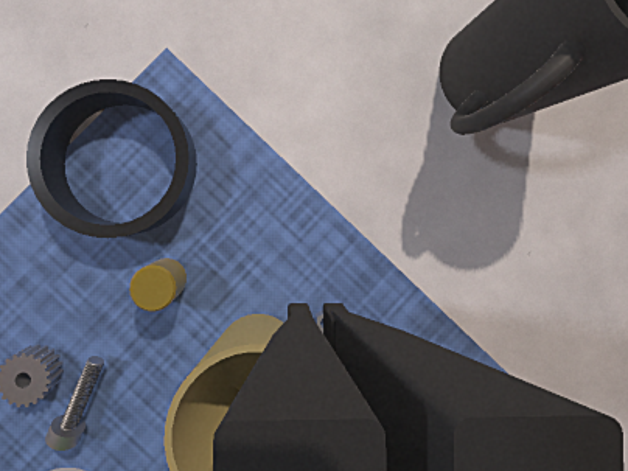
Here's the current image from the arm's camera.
The lateral and vertical move bringing the gripper in line with the bolt located at (x=72, y=423) is 13.5 cm to the left and 8.0 cm down.
The lateral and vertical move bringing the gripper in line with the gear located at (x=20, y=383) is 16.7 cm to the left and 5.7 cm down.
The lateral and vertical move bringing the gripper in line with the roll of tape located at (x=58, y=140) is 14.8 cm to the left and 8.8 cm up.
